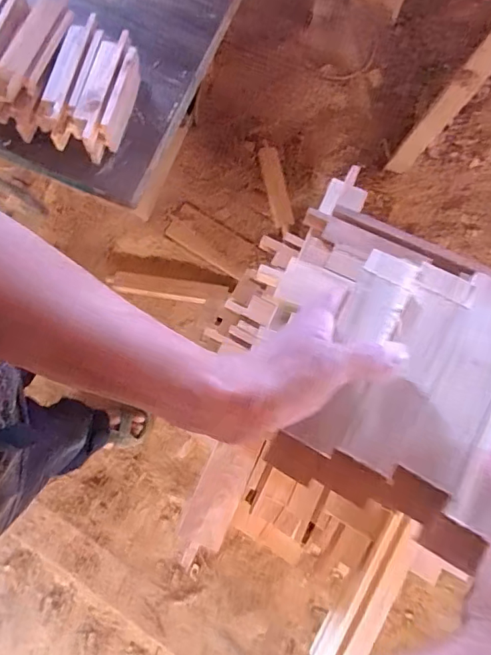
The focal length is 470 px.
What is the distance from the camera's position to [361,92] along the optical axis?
153.7 cm

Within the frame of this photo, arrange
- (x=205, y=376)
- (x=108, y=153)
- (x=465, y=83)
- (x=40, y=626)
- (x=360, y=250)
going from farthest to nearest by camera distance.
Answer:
(x=40, y=626) → (x=465, y=83) → (x=108, y=153) → (x=360, y=250) → (x=205, y=376)

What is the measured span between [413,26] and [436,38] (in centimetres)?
9.3

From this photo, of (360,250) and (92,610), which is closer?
(360,250)

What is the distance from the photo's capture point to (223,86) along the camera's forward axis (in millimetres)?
1553

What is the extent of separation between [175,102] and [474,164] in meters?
1.107

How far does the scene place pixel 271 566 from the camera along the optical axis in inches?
52.86

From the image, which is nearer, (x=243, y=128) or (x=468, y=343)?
(x=468, y=343)

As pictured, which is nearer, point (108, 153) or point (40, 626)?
point (108, 153)

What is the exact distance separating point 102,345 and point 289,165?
129.6 centimetres

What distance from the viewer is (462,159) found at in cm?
145.8

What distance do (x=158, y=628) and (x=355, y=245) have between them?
1184mm

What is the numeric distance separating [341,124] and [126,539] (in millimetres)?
1433

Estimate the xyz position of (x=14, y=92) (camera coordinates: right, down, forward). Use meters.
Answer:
(-0.332, -0.337, 0.614)

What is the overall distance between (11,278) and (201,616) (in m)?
1.269

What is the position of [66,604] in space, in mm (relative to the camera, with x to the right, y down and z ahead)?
(-484, 727, 1293)

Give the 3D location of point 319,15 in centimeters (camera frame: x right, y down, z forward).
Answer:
(26.7, -114.9, 164.9)

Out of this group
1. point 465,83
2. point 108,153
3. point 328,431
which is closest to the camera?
point 328,431

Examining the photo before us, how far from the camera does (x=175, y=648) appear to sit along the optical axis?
1.284m

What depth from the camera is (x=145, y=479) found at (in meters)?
1.352

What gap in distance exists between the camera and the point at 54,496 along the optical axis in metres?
1.316

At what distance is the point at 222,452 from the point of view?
594 millimetres

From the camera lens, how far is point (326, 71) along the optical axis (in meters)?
1.542
